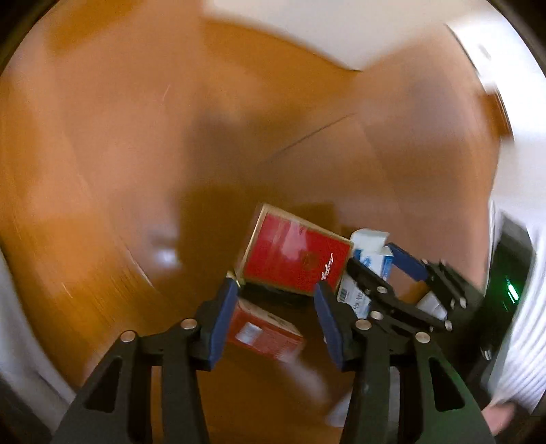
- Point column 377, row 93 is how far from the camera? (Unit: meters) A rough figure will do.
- About 0.19 meters from the camera.
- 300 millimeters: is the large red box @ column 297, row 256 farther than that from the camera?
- no
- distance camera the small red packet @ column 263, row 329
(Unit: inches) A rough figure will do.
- Close to 5 inches.
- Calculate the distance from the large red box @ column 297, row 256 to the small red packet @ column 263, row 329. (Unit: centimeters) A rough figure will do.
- Straight line: 5 centimeters.
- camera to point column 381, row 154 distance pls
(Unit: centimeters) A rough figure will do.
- Approximately 19 centimeters.
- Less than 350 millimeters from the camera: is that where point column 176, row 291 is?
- yes
